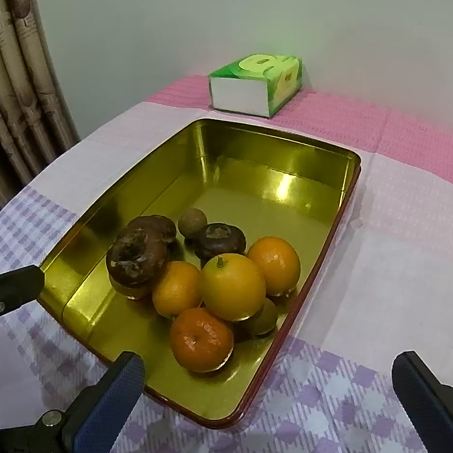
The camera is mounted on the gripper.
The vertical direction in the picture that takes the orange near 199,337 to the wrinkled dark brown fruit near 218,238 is up.
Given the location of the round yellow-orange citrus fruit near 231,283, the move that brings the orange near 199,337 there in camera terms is 2 cm right, 3 cm up and 1 cm back.
